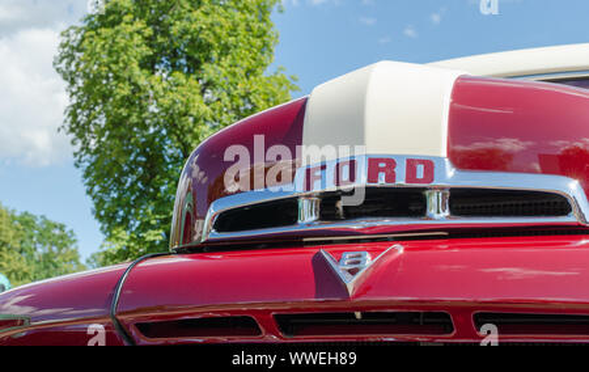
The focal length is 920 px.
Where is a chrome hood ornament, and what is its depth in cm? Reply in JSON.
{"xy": [355, 266], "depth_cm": 197.8}
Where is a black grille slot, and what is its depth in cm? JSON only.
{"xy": [365, 324], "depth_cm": 199.0}
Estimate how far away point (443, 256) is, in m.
1.929
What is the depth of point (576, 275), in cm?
181.7
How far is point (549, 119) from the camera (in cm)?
210.4
